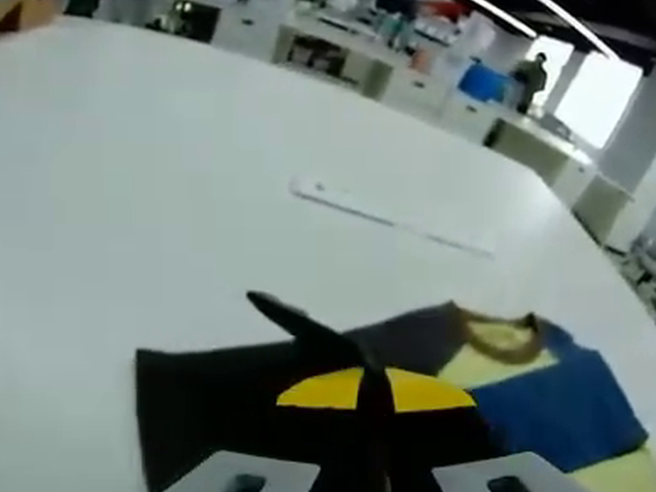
Q1. Does the gap between the lens and the thin pale strip located at (390, 214) exceed 200 mm?
A1. Yes

Q2. What's the camera depth reading for the spot at (442, 26)? I need it in mm.
A2. About 4677 mm

Q3. Where along the depth axis is the counter located at (73, 211), counting from the camera? I need it in mm.
A3. About 269 mm

Q4. In this picture, how far from the camera is the spot at (329, 53)? I need it in mm.
A4. About 4198 mm

Q5. From where this photo was taken, how far away is the spot at (589, 403)? I need it in mm.
A5. About 281 mm

